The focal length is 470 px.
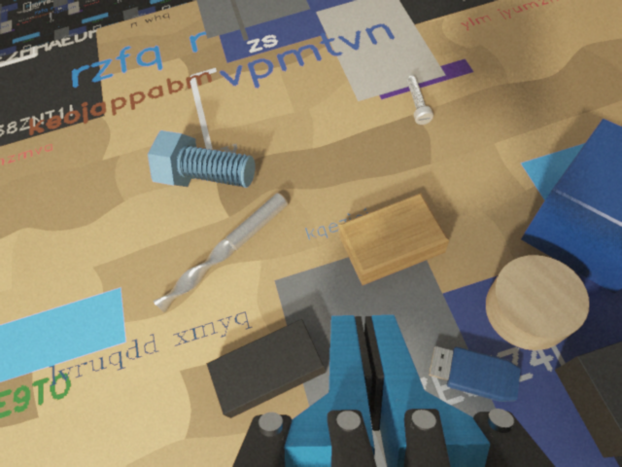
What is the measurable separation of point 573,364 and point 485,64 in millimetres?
208

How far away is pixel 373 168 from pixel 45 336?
0.698 ft

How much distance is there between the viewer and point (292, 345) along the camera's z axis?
9.01 inches

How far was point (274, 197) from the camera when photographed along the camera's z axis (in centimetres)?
27.7

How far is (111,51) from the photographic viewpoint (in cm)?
36.9

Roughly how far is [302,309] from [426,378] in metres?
0.072

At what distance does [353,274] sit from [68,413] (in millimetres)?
164

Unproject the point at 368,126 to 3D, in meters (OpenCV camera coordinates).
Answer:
(0.038, -0.070, 0.306)

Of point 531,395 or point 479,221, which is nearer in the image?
point 531,395

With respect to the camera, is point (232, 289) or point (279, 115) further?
point (279, 115)

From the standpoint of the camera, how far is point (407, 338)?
0.240 m

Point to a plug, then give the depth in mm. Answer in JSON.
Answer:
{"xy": [476, 373], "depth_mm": 221}

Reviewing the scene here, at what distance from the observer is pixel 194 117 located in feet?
1.072

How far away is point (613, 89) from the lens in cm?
30.0

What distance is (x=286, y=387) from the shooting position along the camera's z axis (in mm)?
226

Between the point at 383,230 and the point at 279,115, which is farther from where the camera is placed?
the point at 279,115

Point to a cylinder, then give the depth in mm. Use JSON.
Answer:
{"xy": [536, 303], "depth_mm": 220}

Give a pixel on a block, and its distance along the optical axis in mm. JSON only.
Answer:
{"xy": [264, 369], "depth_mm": 225}

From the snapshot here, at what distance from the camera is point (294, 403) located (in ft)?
0.756

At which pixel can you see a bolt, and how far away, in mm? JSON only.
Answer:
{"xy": [195, 162], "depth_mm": 279}

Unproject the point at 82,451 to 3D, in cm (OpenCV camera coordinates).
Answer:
(-11.2, 10.7, 23.0)
